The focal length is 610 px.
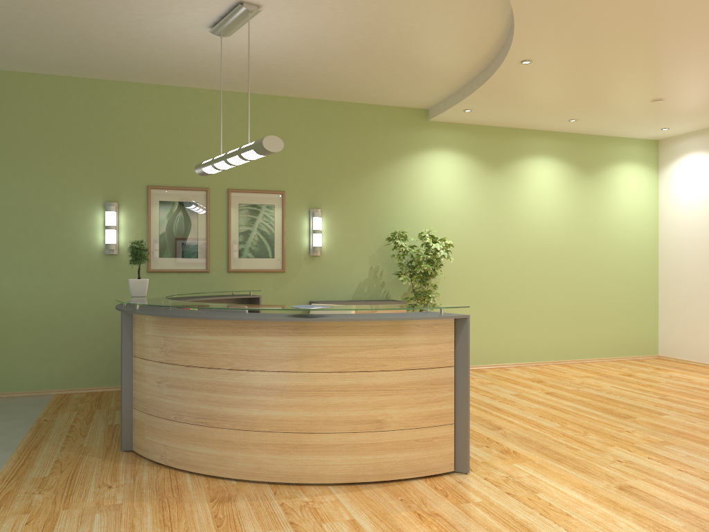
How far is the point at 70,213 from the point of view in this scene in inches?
267

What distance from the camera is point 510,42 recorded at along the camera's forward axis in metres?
5.44

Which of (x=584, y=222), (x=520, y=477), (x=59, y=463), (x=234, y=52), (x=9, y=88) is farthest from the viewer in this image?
(x=584, y=222)

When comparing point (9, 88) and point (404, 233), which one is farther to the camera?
point (404, 233)

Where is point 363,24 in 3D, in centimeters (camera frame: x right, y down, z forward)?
(8, -209, 532)

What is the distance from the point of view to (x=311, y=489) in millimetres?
3868

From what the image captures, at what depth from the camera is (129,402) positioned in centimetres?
464

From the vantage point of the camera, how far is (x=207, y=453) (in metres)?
4.08

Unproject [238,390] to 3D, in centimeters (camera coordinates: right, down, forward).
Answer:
(-75, 81, 399)

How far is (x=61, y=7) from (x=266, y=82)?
2454 millimetres

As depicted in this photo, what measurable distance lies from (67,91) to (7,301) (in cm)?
237

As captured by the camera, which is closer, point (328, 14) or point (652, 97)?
point (328, 14)

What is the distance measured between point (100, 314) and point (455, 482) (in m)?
4.62

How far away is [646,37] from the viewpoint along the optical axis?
520 cm

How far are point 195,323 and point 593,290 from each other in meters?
6.73

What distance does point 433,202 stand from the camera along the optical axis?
8.21 metres

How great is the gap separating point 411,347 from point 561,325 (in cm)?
551

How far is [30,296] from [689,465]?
641 centimetres

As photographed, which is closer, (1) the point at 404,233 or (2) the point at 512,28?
(2) the point at 512,28

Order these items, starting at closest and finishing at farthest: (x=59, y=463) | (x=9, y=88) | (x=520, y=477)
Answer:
1. (x=520, y=477)
2. (x=59, y=463)
3. (x=9, y=88)

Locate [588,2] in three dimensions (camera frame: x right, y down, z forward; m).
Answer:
(1.73, -1.94, 4.52)

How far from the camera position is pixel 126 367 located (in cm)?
464

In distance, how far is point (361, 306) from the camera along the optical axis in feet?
13.5
